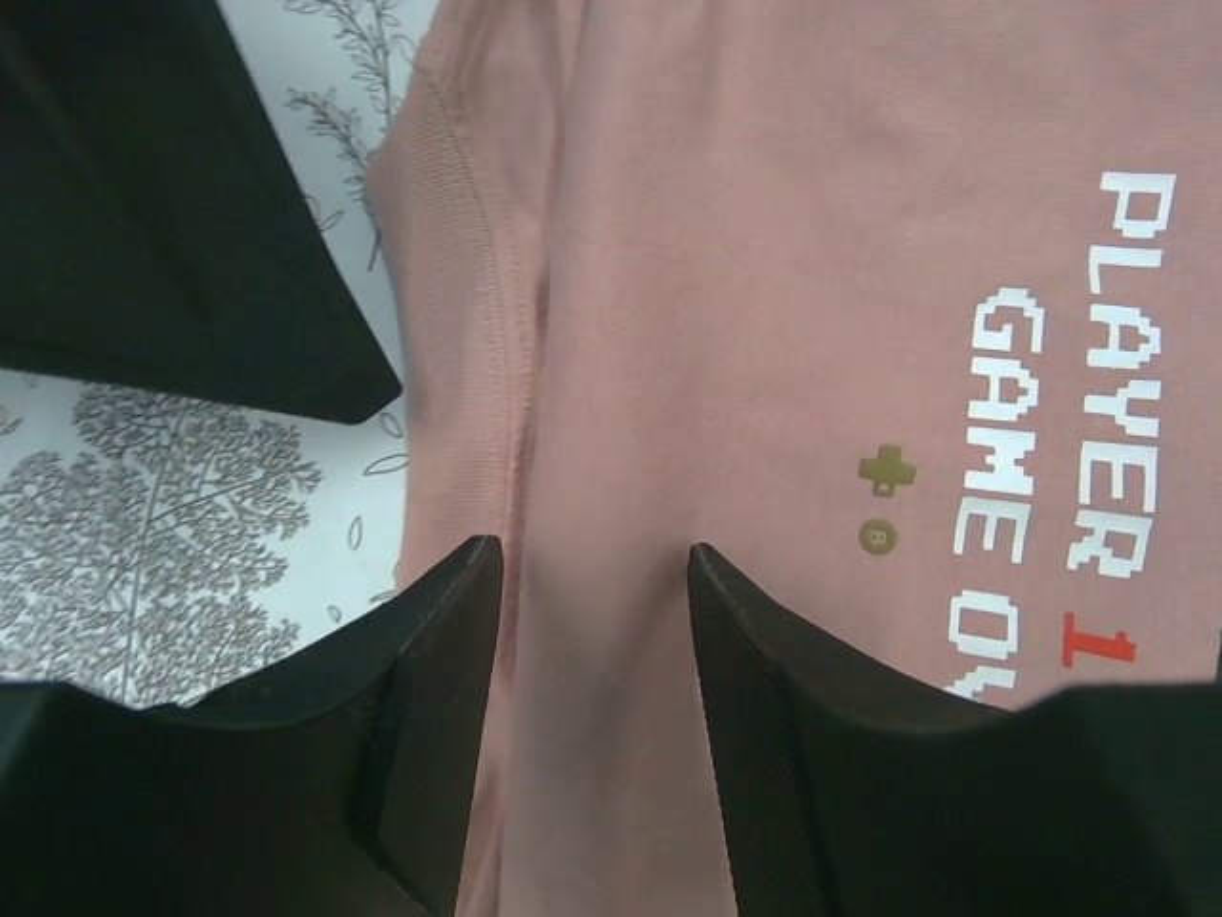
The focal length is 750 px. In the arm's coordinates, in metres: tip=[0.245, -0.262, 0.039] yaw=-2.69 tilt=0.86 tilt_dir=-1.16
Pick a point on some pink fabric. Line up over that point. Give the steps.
Pink fabric: pixel (829, 291)
Spot straight below the gripper: (588, 552)
Error right in the picture ≈ 0.050 m
Error up in the picture ≈ 0.055 m
Picture right, in the arm's axes = (cos(yaw), sin(yaw)) = (cos(-2.69), sin(-2.69)) = (-0.900, -0.436)
Picture up, in the arm's axes = (-sin(yaw), cos(yaw)) = (0.436, -0.900)
Move = error right · picture right + error up · picture up = 0.050 · (-0.900, -0.436) + 0.055 · (0.436, -0.900) = (-0.021, -0.071) m
Target = tip + move = (0.245, -0.262) + (-0.021, -0.071) = (0.224, -0.333) m
Distance to move = √((-0.021)² + (-0.071)²) = 0.074 m
Lined up to begin with (within 0.02 m)? 0.074 ≥ 0.02, so no
